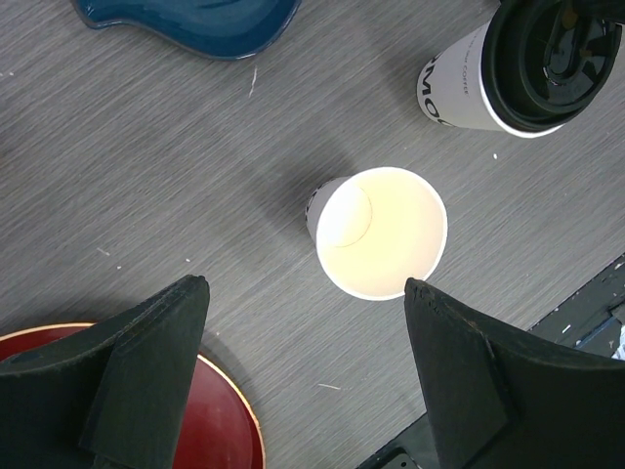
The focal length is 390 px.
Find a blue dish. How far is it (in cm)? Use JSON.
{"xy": [222, 29], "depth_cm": 28.6}
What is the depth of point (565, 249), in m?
0.414
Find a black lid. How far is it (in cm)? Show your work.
Position in the image: (548, 58)
Opposite edges: (485, 39), (598, 91)
Span in the image = √((598 - 485)² + (91 - 39)²) = 124 px
Physical span ≈ 7.6 cm
Distance = focal length · physical span / span in the image = 390 · 7.6 / 124 = 23.9 cm
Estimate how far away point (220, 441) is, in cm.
36.4
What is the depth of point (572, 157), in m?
0.394
